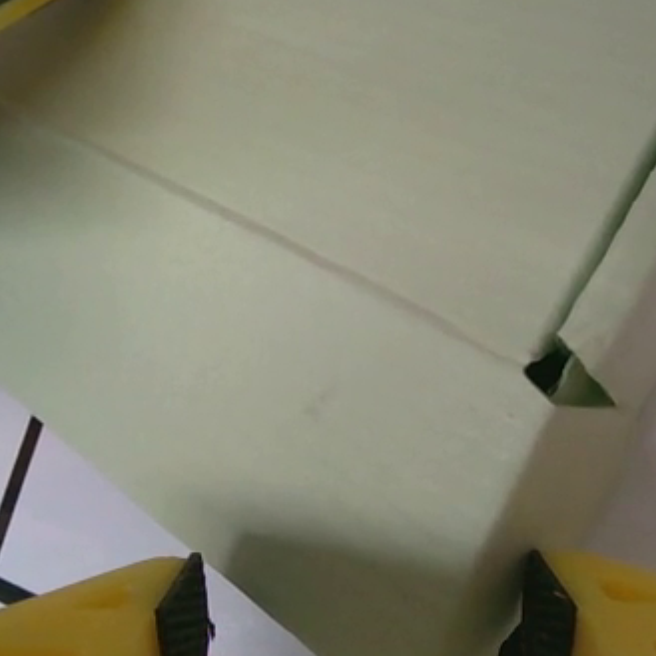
Query: Report the horizontal and vertical correction that brings the gripper in line with the paper box near column 419, row 112. Reply in plain English.
Result: Move 7 millimeters to the right and 51 millimeters up.
Query: What distance along the pointing axis separates the jaws from the paper box near column 419, row 112? Reply in plain English.
Result: The paper box near column 419, row 112: 26 millimeters.
